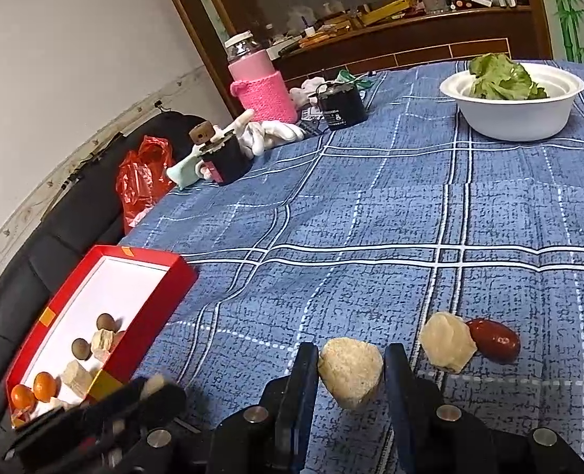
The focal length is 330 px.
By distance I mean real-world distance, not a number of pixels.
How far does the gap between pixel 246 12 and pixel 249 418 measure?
67.49 inches

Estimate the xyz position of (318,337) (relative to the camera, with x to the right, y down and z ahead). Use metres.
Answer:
(0.015, 0.058, 0.182)

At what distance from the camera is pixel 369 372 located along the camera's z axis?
109mm

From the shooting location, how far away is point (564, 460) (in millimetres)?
39

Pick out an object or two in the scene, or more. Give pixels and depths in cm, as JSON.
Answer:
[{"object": "pale beige chunk", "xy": [351, 373], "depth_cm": 11.0}, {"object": "red box", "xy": [156, 307], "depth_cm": 26.0}, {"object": "red date", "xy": [495, 340], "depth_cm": 11.7}]

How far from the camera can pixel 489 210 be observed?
0.195 meters

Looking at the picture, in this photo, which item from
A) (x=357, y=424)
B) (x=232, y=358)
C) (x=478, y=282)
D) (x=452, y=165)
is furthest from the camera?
(x=452, y=165)

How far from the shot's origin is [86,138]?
1292 mm

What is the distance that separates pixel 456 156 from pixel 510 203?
9.1 cm

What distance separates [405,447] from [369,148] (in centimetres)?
31.4

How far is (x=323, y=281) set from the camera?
8.29 inches

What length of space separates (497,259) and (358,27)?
119.2 cm

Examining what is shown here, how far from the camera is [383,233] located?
0.732 ft

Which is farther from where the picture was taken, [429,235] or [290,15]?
[290,15]

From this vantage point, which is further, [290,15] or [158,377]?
[290,15]

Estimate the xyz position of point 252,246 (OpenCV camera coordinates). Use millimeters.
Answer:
(-35, 8, 287)

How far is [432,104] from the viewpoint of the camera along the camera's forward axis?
37.3 centimetres

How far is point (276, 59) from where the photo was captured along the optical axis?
1.249 meters
